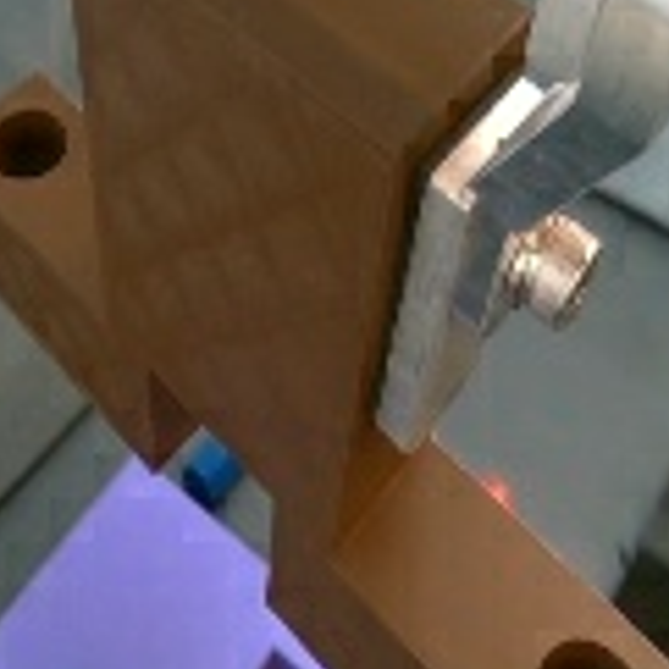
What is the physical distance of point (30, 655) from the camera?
13.48 inches

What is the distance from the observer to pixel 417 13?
0.126m

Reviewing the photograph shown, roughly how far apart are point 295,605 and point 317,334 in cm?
6.4

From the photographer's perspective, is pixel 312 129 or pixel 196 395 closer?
pixel 312 129

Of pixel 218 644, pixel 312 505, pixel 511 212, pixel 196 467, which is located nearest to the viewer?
pixel 511 212

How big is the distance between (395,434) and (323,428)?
1.2 cm

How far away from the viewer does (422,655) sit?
15.8 centimetres

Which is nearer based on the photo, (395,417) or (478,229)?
(478,229)

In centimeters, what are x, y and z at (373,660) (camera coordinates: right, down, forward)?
(0.8, 4.8, 17.0)

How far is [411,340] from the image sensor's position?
131mm

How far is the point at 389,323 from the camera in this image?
133 mm

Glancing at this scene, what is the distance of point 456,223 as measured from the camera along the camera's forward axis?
11.4cm

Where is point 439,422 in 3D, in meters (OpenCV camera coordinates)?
(0.059, 0.039, 0.507)

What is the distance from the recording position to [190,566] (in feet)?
1.229

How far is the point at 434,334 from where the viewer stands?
5.01 inches

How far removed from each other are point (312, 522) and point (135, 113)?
2.53 inches

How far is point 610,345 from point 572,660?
0.406 m

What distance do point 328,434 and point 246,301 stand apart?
2.2 cm

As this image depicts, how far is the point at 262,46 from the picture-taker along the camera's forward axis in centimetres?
11.8

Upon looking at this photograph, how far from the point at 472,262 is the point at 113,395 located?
109mm

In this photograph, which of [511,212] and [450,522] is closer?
[511,212]

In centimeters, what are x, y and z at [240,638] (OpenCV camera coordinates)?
(-3.9, 9.6, 35.8)

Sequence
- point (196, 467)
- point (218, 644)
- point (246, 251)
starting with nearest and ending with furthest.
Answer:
point (246, 251), point (218, 644), point (196, 467)
